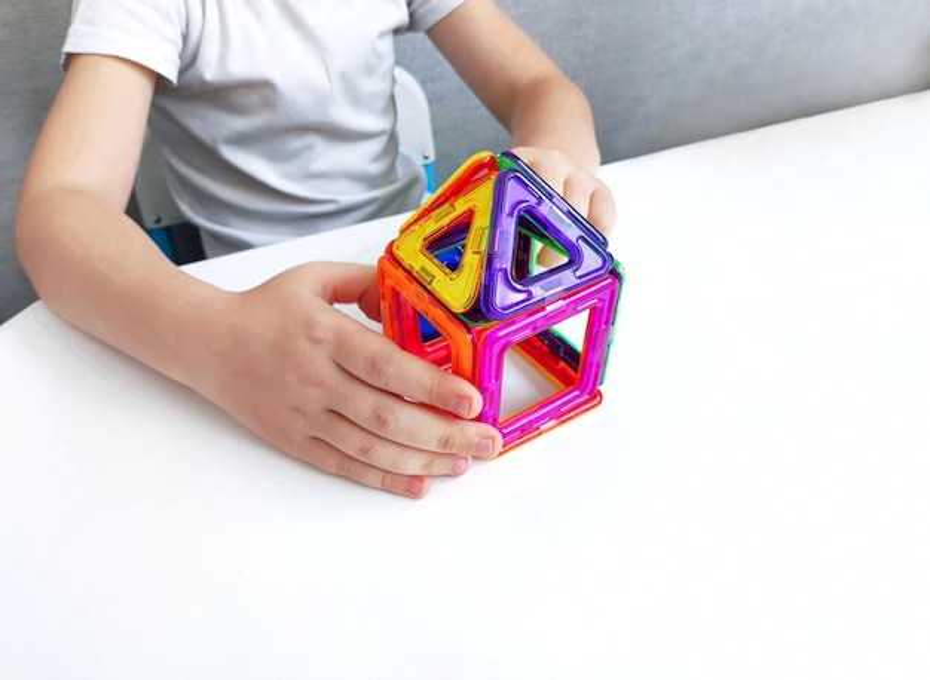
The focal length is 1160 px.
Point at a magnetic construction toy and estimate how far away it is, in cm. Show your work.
Pixel: (502, 291)
Endpoints: (443, 184), (577, 413)
Size in pixels = sqrt((577 - 443)^2 + (413 - 184)^2) = 265 px
Physical size ≈ 12.3 cm
Depth = focal length * physical size / size in pixels = 1160 * 12.3 / 265 = 53.8 cm
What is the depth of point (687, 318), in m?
0.653
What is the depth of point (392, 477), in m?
0.554
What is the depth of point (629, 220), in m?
0.726
